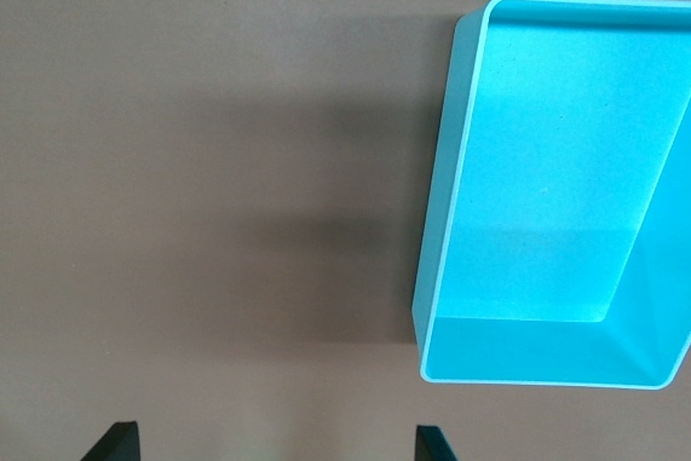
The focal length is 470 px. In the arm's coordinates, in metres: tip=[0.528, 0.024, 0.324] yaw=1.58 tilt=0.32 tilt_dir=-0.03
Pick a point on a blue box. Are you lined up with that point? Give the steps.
Blue box: at (558, 270)
Going straight down, the gripper lands at: (301, 187)
Error right in the picture ≈ 0.274 m
Error up in the picture ≈ -0.094 m
Picture right, in the arm's axes = (cos(yaw), sin(yaw)) = (cos(1.58), sin(1.58)) = (-0.009, 1.000)
Picture up, in the arm's axes = (-sin(yaw), cos(yaw)) = (-1.000, -0.009)
Move = error right · picture right + error up · picture up = 0.274 · (-0.009, 1.000) + (-0.094) · (-1.000, -0.009) = (0.092, 0.275) m
Target = tip + move = (0.528, 0.024) + (0.092, 0.275) = (0.620, 0.299) m
Length of the move = √(0.092² + 0.275²) = 0.290 m
Lined up (within 0.02 m)? 0.290 ≥ 0.02, so no
